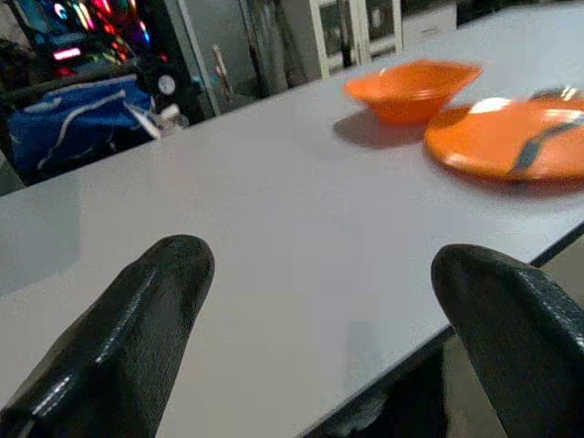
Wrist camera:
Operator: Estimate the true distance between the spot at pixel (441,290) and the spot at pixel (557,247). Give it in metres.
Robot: 0.256 m.
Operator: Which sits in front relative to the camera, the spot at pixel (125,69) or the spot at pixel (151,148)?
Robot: The spot at pixel (151,148).
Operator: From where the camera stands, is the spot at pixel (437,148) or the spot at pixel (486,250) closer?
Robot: The spot at pixel (486,250).
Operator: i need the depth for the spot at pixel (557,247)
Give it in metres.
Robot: 0.291 m.
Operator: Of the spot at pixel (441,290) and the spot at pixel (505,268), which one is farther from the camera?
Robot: The spot at pixel (441,290).
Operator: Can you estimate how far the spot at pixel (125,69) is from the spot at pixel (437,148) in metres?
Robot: 0.841 m.
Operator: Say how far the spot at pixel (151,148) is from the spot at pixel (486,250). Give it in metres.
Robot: 0.805 m.
